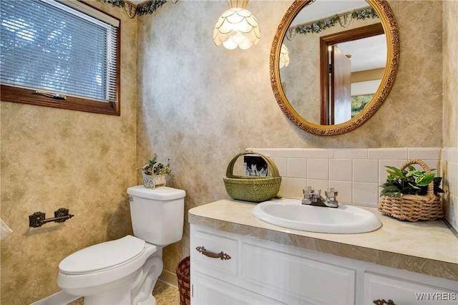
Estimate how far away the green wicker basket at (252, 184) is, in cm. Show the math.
Opposite edges: (223, 179), (281, 179)
Real size ≈ 31.8 cm
Size in pixels = 281 − 223 = 58 px
Focal length ≈ 240 px
Depth = focal length × real size ÷ size in pixels = 240 × 31.8 ÷ 58 = 131.6 cm
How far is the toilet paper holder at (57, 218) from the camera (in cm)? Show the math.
Opposite edges: (28, 224), (74, 215)
Real size ≈ 30.9 cm
Size in pixels = √((74 − 28)² + (224 − 215)²) = 47 px
Depth = focal length × real size ÷ size in pixels = 240 × 30.9 ÷ 47 = 157.8 cm
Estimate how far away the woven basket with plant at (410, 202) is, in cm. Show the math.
Opposite edges: (378, 203), (442, 203)
Real size ≈ 25.6 cm
Size in pixels = 442 − 378 = 64 px
Depth = focal length × real size ÷ size in pixels = 240 × 25.6 ÷ 64 = 96.0 cm
